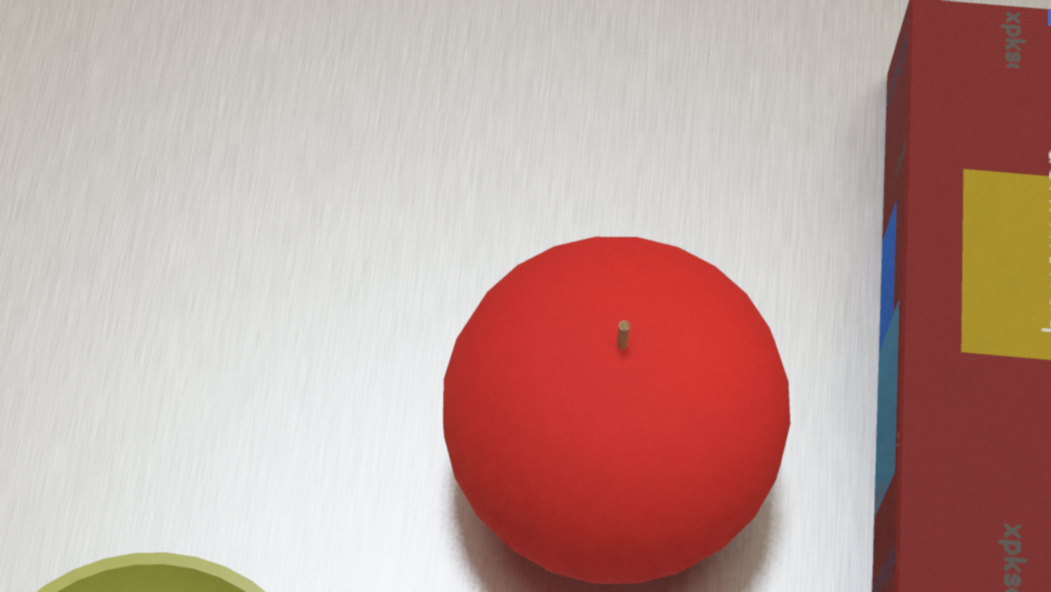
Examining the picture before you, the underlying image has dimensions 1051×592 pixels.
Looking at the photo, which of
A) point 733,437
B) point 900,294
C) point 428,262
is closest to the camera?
point 733,437

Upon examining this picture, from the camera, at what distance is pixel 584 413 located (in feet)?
1.595

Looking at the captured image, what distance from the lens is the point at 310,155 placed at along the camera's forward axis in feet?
1.959

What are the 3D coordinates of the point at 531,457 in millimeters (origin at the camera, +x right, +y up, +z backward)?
(1, -36, -491)

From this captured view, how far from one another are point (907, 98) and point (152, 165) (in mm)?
202

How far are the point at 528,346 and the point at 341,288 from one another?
10.0 centimetres

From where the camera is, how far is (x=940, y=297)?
1.756 feet

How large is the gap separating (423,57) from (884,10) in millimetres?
130

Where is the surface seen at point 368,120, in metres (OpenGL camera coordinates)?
(-0.043, 0.048, -0.602)

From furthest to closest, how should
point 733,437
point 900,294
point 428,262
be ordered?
point 428,262, point 900,294, point 733,437

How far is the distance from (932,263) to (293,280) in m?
0.166

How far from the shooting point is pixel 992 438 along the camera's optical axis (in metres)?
0.520

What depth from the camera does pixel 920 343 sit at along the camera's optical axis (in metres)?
0.530

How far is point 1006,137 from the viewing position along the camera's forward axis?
55.4cm

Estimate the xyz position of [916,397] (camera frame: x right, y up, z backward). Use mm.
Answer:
(93, -24, -524)

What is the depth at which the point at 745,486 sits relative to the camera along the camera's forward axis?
500 millimetres

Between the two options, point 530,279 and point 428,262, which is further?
point 428,262

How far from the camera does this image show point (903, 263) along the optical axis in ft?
1.771

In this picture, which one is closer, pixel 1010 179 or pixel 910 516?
pixel 910 516

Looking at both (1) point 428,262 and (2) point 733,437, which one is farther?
(1) point 428,262

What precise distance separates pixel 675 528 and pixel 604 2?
0.183m

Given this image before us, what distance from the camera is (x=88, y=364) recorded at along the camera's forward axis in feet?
1.873

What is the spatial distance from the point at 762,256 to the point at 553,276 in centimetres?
9.8
